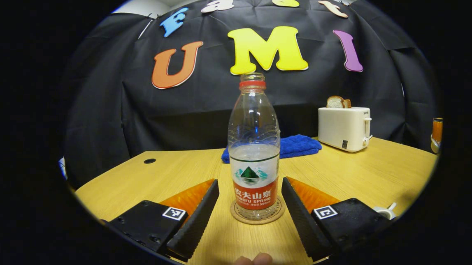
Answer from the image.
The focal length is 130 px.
the bottle at (254, 137) width, estimated (millimeters) = 54
Euclidean the round coaster at (280, 206)–the blue towel at (298, 144) (millimeters) = 263
camera range to the bottle at (254, 137) (millimeters) = 126
